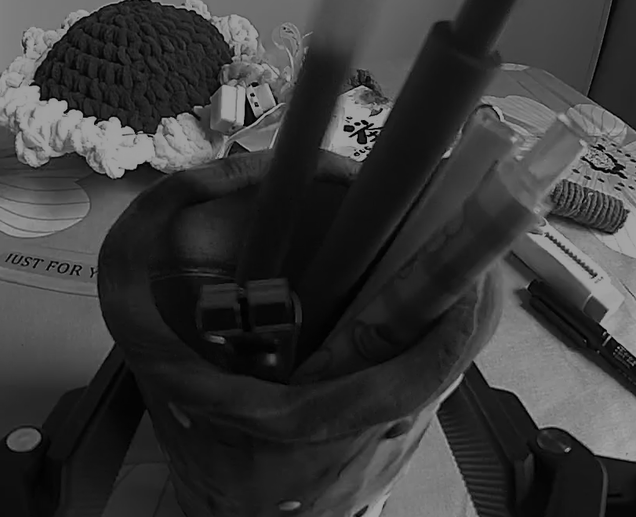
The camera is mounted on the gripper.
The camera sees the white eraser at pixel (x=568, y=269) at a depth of 21 centimeters.
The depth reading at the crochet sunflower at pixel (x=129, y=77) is 24 centimeters.
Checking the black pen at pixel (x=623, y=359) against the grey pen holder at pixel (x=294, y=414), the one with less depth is the grey pen holder.
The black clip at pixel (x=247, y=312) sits 8 centimeters from the camera.
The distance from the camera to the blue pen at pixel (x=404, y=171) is 7 centimeters.
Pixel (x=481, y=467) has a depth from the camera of 8 centimeters.
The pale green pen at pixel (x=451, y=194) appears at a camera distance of 7 centimeters.
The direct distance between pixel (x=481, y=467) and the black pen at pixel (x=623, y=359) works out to 14 centimeters.
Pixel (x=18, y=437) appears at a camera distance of 7 centimeters.
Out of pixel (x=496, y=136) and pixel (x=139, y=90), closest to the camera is pixel (x=496, y=136).
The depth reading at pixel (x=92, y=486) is 8 centimeters.
